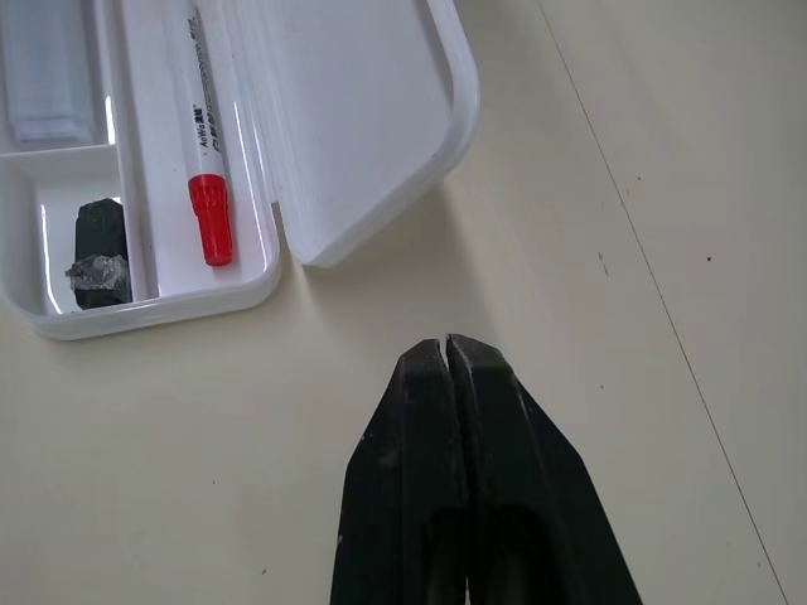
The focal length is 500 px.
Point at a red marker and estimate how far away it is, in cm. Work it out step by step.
Location: (183, 30)
Edges: (182, 134), (218, 129)
Size in the image = √((218 − 182)² + (134 − 129)²) = 36 px
Real size ≈ 1.4 cm
Distance from the camera = focal length × real size / size in the image = 500 × 1.4 / 36 = 19.4 cm
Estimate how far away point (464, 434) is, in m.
0.071
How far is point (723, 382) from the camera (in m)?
0.225
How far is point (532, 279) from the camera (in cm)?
21.7
